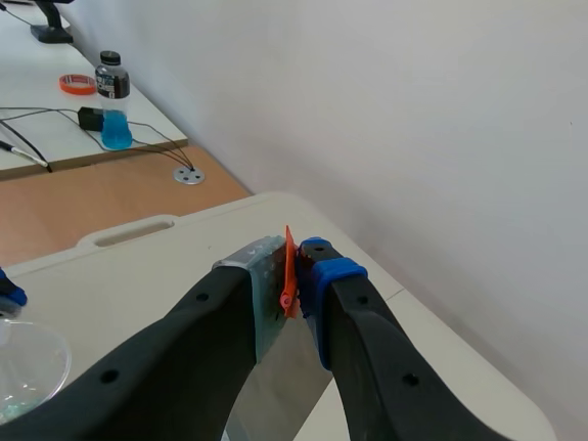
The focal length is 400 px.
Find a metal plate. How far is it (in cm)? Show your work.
Location: (182, 174)
Opposite edges: (173, 173), (203, 177)
Apparent span = sqrt((203 - 173)**2 + (177 - 173)**2) = 30 px
Physical span ~ 7.3 cm
Distance = focal length * physical span / apparent span = 400 * 7.3 / 30 = 97.3 cm
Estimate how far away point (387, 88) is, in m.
0.650
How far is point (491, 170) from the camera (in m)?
0.580
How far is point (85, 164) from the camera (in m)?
0.928
